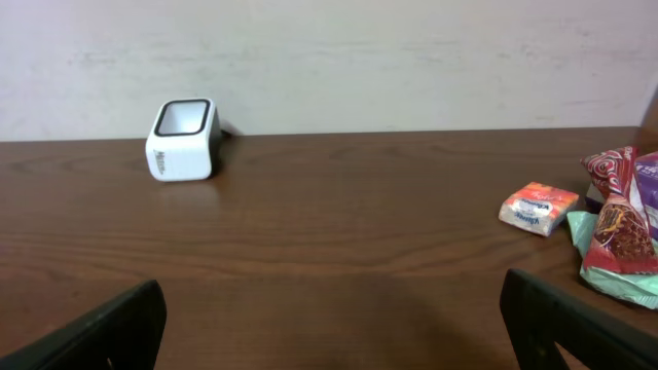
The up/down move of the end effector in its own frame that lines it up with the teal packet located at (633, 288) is 117 mm down.
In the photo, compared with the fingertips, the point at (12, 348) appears lower.
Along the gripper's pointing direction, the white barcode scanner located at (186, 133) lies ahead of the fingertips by 380 mm.
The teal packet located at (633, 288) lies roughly 308 mm from the fingertips.
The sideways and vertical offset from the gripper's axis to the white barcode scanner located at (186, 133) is 198 mm left and 58 mm down.
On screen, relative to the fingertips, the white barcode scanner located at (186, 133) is higher.
